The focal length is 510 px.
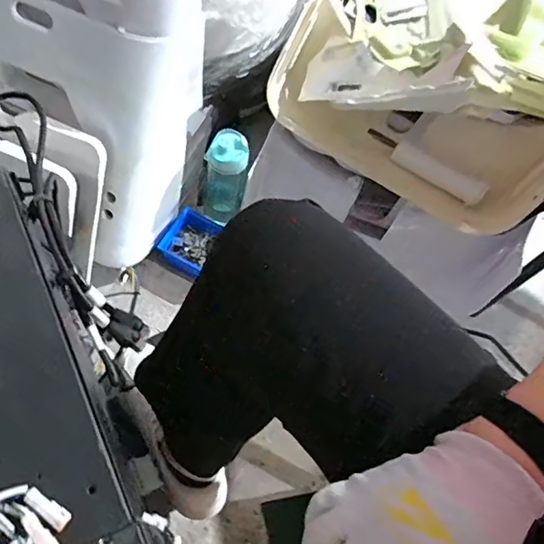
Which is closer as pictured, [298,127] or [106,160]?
[106,160]

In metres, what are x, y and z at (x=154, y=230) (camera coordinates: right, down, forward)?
(-0.222, -0.077, 0.926)

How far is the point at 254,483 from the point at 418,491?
0.596 metres

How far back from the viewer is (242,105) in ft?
3.484

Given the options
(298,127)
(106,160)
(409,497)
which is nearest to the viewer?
(409,497)

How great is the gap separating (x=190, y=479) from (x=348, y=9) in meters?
0.815

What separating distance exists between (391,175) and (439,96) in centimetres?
20.6

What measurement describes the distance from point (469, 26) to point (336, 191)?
448 mm

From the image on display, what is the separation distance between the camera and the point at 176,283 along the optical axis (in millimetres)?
985

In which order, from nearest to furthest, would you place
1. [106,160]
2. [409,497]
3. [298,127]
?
[409,497] < [106,160] < [298,127]

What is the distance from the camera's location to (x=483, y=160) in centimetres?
93.2

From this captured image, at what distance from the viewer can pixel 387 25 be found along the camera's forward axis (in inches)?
36.16

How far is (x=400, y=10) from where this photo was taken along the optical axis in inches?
37.23

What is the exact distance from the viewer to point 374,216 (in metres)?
1.107

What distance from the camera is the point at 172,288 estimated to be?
0.978 m

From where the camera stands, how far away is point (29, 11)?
0.709 m

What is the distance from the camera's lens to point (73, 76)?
748 millimetres

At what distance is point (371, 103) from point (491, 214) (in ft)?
1.021

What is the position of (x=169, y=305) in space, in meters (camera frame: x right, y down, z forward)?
(-0.201, 0.065, 0.963)

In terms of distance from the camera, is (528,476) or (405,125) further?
(405,125)

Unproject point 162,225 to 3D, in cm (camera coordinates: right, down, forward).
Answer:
(-21.1, -8.7, 94.4)

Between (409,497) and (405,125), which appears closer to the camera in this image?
(409,497)

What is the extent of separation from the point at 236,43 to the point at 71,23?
36.0 centimetres
